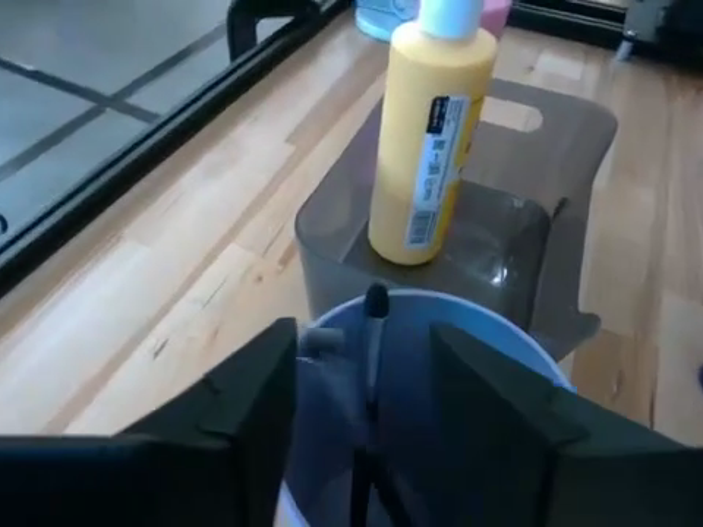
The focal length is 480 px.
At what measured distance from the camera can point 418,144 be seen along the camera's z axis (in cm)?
24.0

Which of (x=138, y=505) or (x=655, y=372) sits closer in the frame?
(x=138, y=505)

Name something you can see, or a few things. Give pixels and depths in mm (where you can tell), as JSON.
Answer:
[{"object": "pink bottle", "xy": [492, 12]}, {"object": "purple cup", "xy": [410, 360], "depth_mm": 149}, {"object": "yellow bottle", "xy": [432, 139], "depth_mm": 237}, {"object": "upright paintbrush", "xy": [374, 330], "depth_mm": 137}, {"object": "brush", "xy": [372, 382], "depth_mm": 145}]

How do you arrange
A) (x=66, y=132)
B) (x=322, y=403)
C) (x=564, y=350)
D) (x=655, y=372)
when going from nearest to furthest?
1. (x=322, y=403)
2. (x=564, y=350)
3. (x=655, y=372)
4. (x=66, y=132)

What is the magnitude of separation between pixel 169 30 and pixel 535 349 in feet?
9.14

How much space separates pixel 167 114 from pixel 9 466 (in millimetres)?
395

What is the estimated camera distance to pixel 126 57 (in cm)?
220.4

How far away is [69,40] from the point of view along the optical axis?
2289 mm

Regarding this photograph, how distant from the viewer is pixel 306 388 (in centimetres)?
13.5

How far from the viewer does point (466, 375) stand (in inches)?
3.27

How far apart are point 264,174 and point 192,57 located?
2.18m

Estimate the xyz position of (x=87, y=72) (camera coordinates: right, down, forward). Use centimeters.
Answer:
(-121.3, -87.7, 209.4)

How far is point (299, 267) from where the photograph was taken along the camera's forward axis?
1.023 feet

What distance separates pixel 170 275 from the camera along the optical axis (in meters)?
0.30

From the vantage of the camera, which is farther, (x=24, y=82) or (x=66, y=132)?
(x=24, y=82)

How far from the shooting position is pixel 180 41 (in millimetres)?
2332

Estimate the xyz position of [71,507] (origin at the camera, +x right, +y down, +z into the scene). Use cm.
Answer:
(-2.1, 1.8, 3.4)

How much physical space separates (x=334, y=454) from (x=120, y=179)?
11.19 inches
